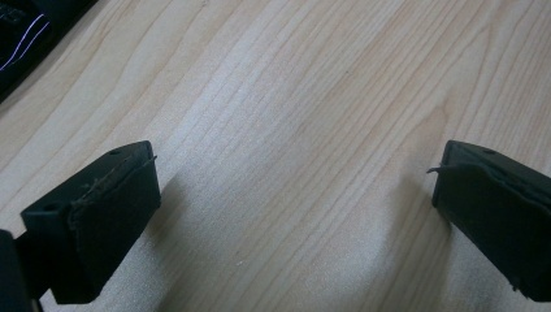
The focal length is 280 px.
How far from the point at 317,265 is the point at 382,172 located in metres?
0.04

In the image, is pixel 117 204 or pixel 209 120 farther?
pixel 209 120

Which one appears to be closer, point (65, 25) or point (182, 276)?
point (182, 276)

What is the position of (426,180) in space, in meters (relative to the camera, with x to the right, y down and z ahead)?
(0.053, 0.008, 0.098)

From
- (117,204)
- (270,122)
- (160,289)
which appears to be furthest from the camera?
(270,122)

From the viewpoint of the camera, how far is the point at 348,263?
0.09m

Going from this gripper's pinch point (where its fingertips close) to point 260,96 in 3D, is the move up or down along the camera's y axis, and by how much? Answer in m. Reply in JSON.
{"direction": "up", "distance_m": 0.025}

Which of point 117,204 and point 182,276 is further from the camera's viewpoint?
point 182,276

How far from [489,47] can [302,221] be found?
112 millimetres

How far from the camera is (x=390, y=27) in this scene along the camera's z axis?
0.409 feet

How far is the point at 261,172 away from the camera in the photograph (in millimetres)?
98

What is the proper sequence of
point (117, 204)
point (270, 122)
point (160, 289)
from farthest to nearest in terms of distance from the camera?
point (270, 122)
point (160, 289)
point (117, 204)

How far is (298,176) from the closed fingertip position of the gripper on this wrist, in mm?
15

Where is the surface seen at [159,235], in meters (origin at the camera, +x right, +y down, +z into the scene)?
(-0.037, 0.026, 0.090)

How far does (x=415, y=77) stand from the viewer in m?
0.12

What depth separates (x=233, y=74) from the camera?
115mm

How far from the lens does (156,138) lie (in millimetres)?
103

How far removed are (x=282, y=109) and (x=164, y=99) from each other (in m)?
0.05

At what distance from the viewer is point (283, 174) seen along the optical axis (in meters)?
0.10

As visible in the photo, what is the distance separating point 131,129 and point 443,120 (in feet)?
0.39

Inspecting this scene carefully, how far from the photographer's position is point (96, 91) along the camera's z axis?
0.11 m

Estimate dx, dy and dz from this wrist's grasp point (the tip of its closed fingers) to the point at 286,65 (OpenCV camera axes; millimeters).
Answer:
(-5, -39, 5)

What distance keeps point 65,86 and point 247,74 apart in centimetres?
7.3

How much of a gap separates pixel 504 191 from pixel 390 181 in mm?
36

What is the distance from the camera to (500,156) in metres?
0.07

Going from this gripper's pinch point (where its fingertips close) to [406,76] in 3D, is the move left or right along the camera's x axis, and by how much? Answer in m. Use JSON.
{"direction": "right", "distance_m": 0.043}

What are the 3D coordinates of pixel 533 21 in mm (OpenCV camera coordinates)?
(117, -61, 127)
